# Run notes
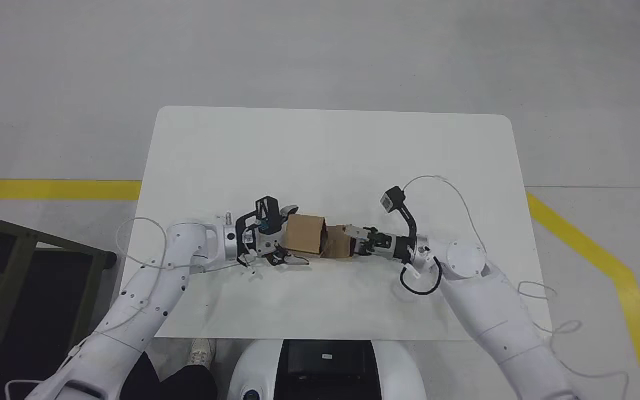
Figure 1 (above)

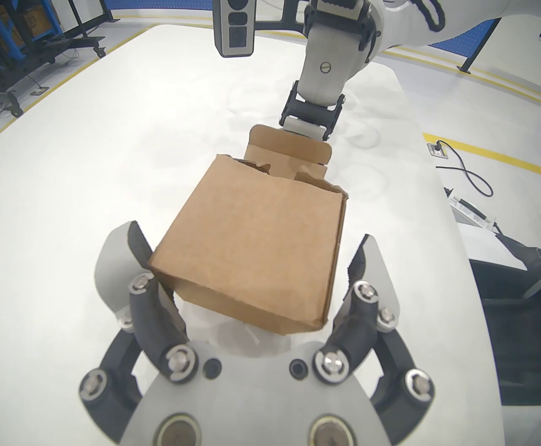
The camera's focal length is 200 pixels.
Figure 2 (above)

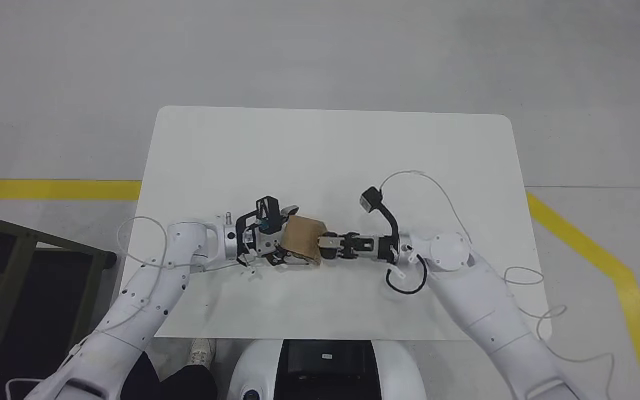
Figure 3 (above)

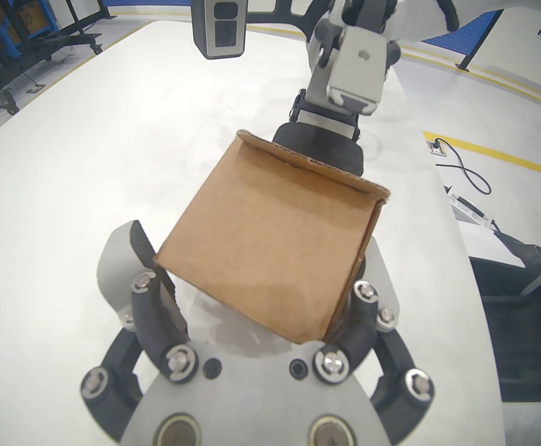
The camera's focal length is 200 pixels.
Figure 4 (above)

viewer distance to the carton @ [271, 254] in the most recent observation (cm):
9.4
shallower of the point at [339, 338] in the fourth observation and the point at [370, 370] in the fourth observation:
point at [339, 338] in the fourth observation
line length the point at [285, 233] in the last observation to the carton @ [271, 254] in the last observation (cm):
1.2
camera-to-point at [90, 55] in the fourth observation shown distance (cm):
170.5
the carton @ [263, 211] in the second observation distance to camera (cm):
10.5
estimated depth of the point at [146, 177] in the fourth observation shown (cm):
21.2
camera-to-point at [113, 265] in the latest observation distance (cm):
8.2
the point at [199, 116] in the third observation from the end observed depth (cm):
28.1
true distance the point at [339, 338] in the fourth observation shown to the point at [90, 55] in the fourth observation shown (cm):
281.1
